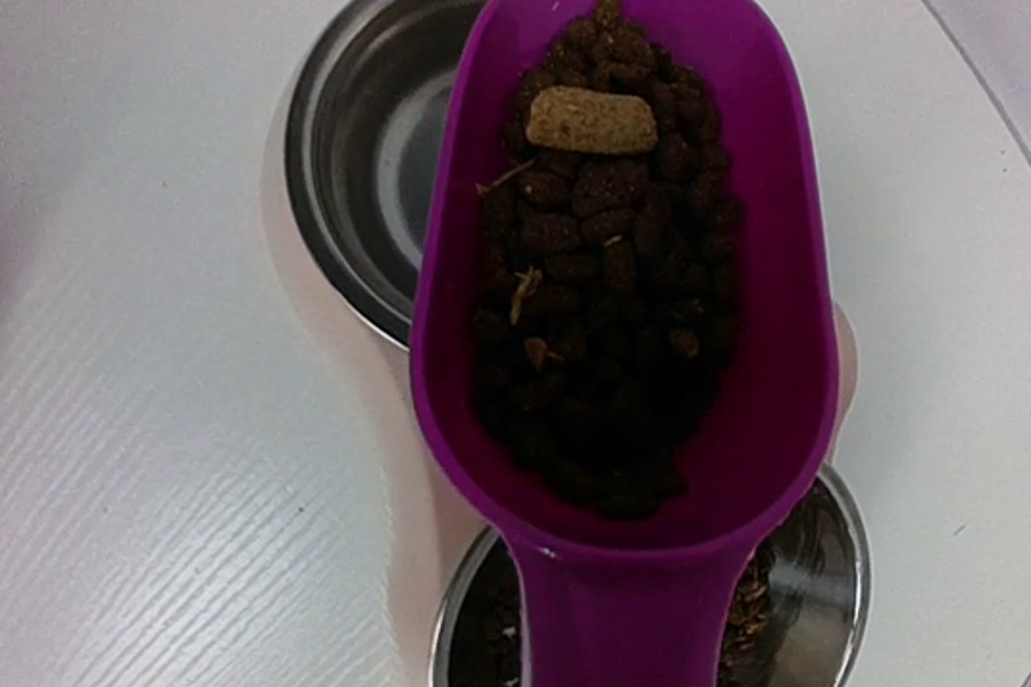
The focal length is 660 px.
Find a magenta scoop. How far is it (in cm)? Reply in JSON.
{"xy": [628, 599], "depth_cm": 7.0}
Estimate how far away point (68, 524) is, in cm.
17.9
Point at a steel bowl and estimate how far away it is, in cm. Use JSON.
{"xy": [366, 118], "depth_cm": 17.6}
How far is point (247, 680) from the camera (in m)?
0.20
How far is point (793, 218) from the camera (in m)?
0.10
